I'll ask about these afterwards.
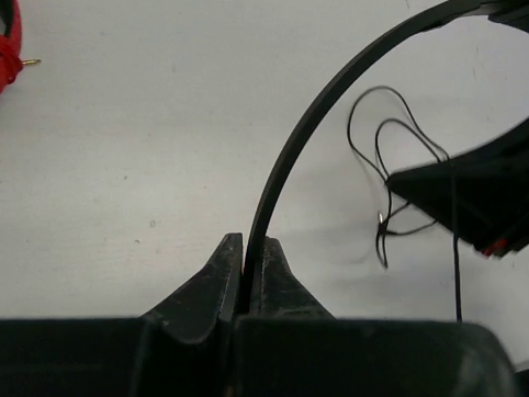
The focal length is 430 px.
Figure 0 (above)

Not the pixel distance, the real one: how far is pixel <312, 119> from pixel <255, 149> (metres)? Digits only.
0.306
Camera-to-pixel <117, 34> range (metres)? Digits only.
0.399
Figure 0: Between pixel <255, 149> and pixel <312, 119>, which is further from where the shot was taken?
pixel <255, 149>
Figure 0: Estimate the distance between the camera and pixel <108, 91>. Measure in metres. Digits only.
0.381
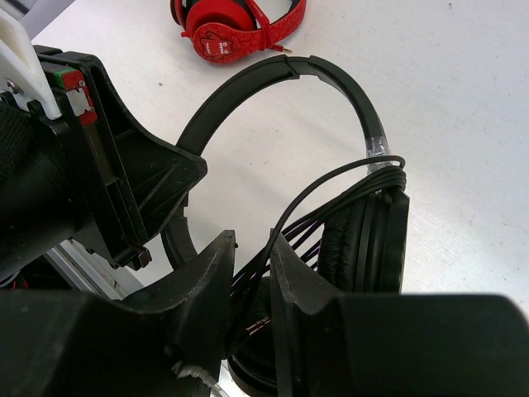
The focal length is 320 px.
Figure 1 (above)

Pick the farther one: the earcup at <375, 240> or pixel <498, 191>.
pixel <498, 191>
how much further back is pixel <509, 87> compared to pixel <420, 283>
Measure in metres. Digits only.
0.052
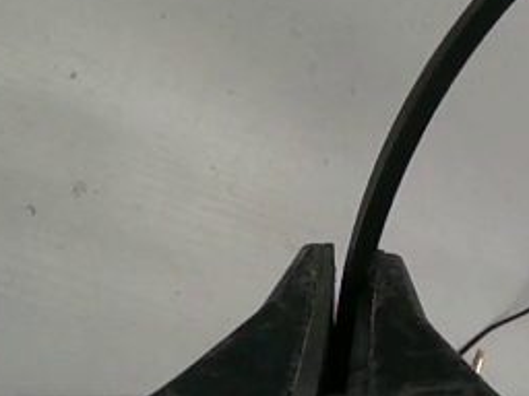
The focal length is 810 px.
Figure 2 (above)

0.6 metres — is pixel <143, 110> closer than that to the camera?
yes
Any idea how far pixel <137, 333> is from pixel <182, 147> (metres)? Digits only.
0.080
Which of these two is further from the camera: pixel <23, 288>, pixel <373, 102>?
pixel <373, 102>
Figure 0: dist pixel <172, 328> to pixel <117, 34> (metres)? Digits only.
0.390
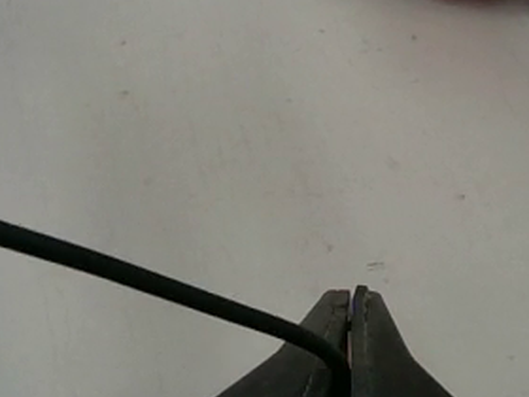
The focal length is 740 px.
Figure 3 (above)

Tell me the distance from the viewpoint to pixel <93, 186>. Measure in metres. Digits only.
0.309
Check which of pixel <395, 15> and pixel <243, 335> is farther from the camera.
pixel <395, 15>
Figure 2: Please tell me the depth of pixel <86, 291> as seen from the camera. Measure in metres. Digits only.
0.339
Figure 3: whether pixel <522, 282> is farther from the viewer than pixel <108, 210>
no
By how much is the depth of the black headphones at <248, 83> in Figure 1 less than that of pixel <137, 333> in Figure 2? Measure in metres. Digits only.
0.147
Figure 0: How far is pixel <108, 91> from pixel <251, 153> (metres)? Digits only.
0.141
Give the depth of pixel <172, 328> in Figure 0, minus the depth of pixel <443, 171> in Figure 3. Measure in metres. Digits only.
-0.217
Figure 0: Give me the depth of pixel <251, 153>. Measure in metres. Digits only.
0.420
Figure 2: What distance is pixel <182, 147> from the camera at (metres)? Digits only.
0.358
